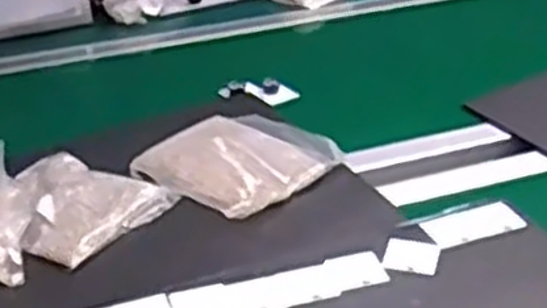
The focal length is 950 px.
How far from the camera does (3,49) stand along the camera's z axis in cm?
135.6

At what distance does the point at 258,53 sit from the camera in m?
1.453

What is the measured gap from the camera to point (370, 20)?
147.5 cm

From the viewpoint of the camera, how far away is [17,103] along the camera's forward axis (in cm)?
134.3

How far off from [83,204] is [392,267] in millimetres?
315

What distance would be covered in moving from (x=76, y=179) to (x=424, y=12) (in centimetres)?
70.0

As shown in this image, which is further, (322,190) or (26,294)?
(322,190)

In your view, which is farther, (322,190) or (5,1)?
(5,1)

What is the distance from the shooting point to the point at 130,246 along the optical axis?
0.911 m

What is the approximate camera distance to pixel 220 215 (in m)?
0.940

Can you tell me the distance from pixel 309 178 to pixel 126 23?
55.4cm

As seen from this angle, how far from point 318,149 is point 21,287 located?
336mm

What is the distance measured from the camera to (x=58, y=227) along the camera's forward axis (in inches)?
36.27

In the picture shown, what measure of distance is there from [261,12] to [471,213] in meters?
0.650

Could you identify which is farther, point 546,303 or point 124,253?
point 124,253

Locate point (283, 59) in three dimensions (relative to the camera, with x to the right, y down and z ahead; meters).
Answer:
(0.015, -0.143, 1.454)

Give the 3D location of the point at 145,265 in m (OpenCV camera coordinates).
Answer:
(-0.116, 0.101, 0.877)

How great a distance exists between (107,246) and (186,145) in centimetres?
14.6

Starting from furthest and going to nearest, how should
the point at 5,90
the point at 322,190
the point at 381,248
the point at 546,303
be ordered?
the point at 5,90 → the point at 322,190 → the point at 381,248 → the point at 546,303

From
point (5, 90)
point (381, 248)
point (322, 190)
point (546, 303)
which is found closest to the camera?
point (546, 303)

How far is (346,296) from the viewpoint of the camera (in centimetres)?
82.1

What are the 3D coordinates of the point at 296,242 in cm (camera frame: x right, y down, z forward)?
(2.2, 8.3, 89.3)

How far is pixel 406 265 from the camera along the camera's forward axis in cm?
84.8
